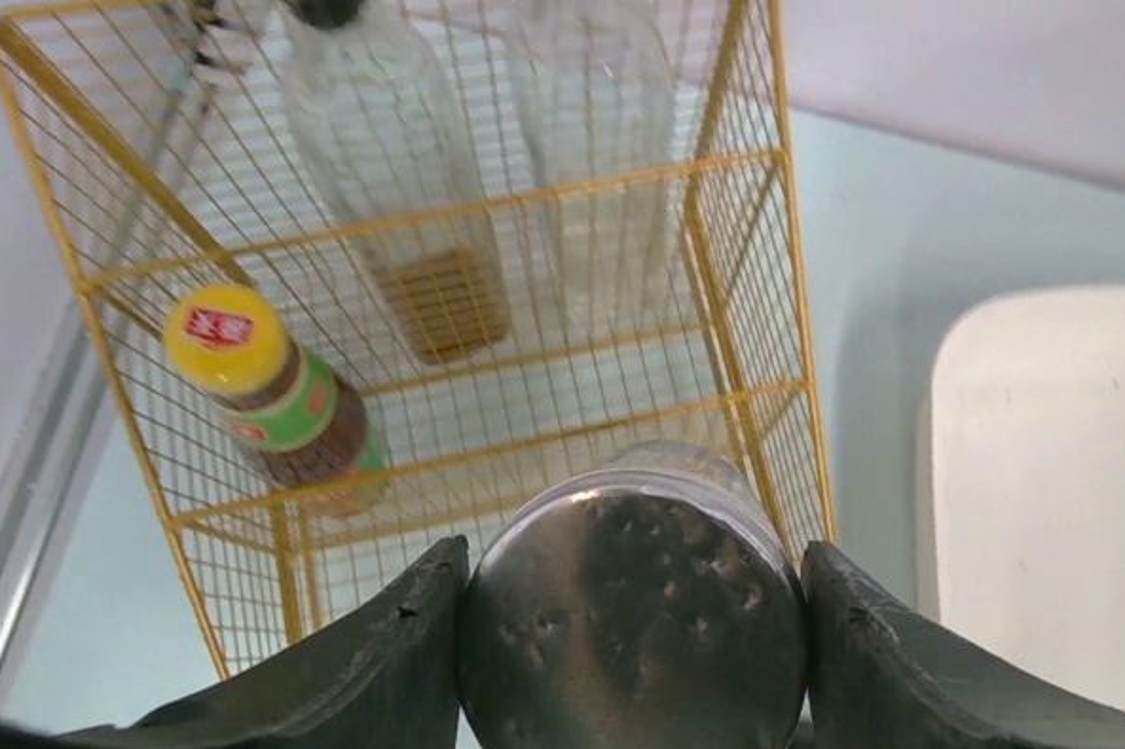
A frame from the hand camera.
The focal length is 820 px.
Pulled directly away from the camera, would the silver-lidded jar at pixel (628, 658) lead the way ahead of the small bottle at pixel (289, 406)? Answer: No.
In a top-to-bottom list of what's in the photo, would the small bottle at pixel (289, 406) be placed after the silver-lidded jar? Answer: No.
To approach the silver-lidded jar from the side away from the small bottle at pixel (289, 406), do I come in from the right or left, in the camera view? Answer: Right.
Turn this photo 90° to the right: does the silver-lidded jar end up below or above the small bottle at pixel (289, 406)? Answer: Below.
With image rows numbered from the top starting at zero, is the row number of the small bottle at pixel (289, 406) smaller than that of the silver-lidded jar? Answer: Yes.
Is it true that the silver-lidded jar is closer to the camera than the small bottle at pixel (289, 406)? Answer: Yes.
